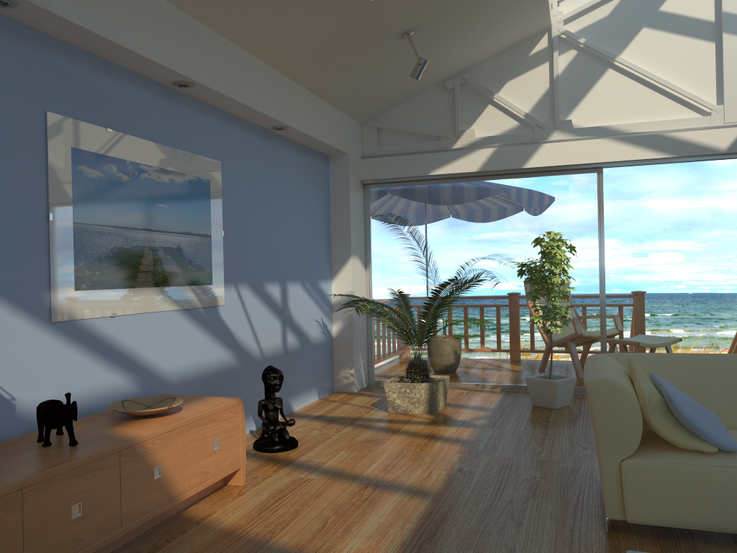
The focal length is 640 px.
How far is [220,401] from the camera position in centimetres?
327

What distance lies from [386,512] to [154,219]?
1976 mm

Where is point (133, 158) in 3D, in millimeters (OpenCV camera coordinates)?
(-1241, -625, 3370)

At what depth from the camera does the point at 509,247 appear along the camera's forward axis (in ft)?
19.1

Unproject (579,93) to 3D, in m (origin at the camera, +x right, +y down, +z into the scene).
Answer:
(1.85, -1.60, 5.59)

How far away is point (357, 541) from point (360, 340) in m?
3.49

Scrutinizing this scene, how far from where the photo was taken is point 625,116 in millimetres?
5475

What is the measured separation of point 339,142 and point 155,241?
2.52 metres

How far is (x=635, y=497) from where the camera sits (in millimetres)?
2540

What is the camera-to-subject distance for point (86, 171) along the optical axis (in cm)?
305

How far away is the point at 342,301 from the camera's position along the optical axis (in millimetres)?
5917

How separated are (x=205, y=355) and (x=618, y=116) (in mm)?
3979

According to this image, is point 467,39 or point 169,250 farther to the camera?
point 467,39

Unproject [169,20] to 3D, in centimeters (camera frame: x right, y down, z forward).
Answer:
(-105, -135, 337)

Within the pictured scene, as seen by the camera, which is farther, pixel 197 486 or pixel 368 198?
pixel 368 198

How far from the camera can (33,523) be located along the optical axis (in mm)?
2087

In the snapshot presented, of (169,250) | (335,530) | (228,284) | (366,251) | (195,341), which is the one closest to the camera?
(335,530)

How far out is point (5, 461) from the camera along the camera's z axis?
2.26m

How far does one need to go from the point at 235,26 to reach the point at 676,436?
126 inches

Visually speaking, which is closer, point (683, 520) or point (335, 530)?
point (683, 520)

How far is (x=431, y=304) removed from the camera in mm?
4847

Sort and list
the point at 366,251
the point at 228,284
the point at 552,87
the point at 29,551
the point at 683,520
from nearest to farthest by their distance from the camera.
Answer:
the point at 29,551, the point at 683,520, the point at 228,284, the point at 552,87, the point at 366,251

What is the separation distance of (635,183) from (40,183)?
10.8 m
